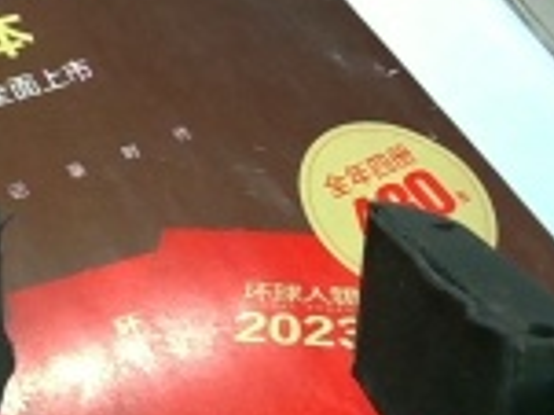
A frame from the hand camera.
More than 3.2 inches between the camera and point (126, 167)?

yes

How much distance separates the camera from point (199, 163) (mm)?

~167 millimeters

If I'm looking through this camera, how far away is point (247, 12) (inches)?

~8 inches

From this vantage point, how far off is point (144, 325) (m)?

~0.14 meters

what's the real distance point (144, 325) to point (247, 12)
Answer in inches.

~4 inches

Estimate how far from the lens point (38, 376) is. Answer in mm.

~130 millimeters

